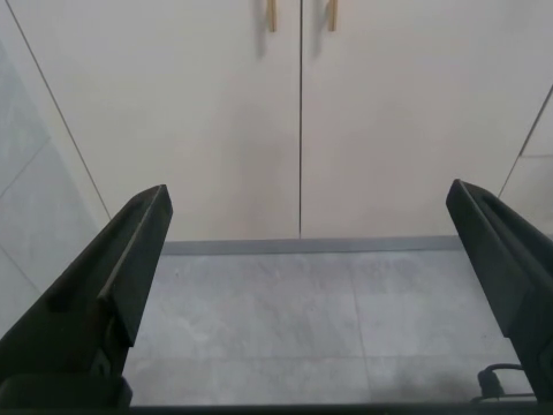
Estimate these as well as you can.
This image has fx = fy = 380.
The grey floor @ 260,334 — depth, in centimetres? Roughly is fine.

82 centimetres.

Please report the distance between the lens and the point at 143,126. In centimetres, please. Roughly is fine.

65 centimetres.

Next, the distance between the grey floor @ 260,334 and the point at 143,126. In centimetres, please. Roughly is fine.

49 centimetres.

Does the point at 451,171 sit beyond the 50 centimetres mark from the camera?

Yes.

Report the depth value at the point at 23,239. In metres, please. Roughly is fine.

0.58 metres.

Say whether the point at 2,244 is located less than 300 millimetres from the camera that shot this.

No.

